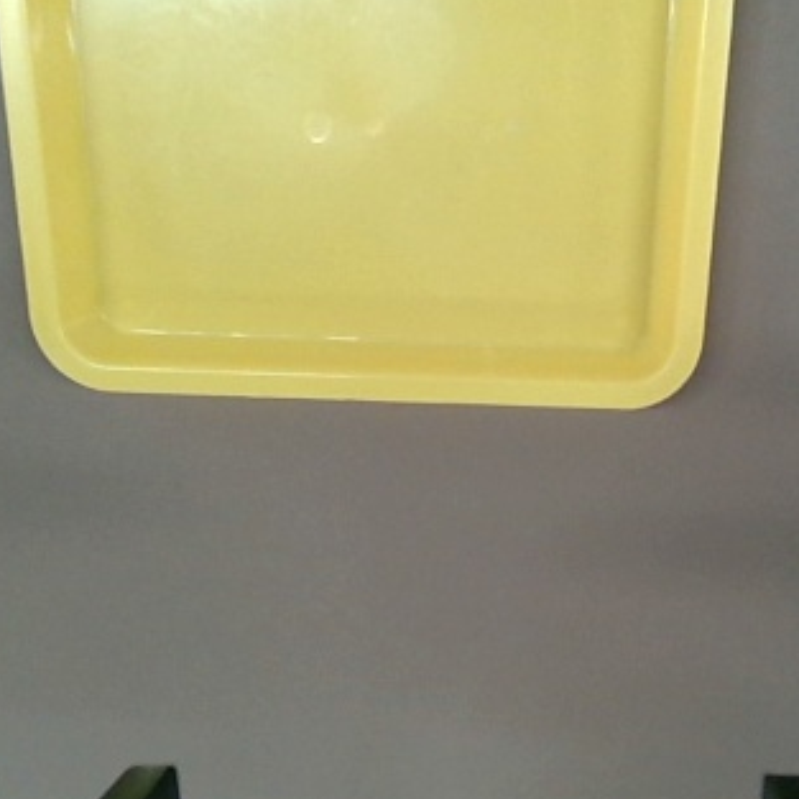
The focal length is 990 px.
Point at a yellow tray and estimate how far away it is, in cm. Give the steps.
Location: (366, 85)
Opposite edges: (6, 94), (721, 117)
Span in pixels = √((721 - 6)² + (117 - 94)²) = 715 px
Actual span ≈ 33.3 cm
Distance = focal length · actual span / span in pixels = 990 · 33.3 / 715 = 46.1 cm
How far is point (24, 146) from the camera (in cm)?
46.1
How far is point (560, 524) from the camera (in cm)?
55.3
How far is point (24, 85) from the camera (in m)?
0.453
